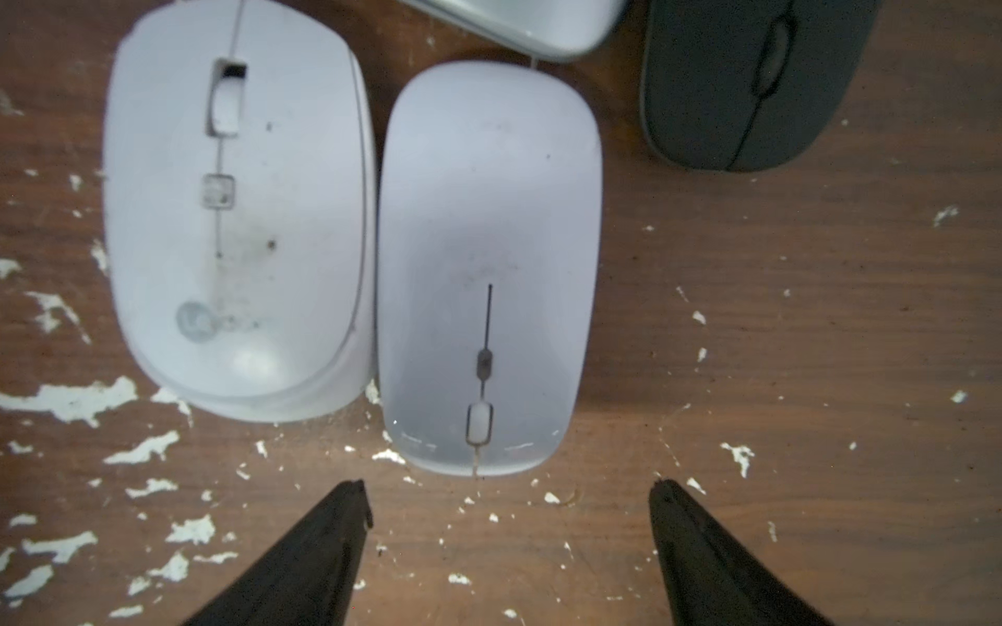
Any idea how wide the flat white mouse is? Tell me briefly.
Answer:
The flat white mouse: about 5.7cm.
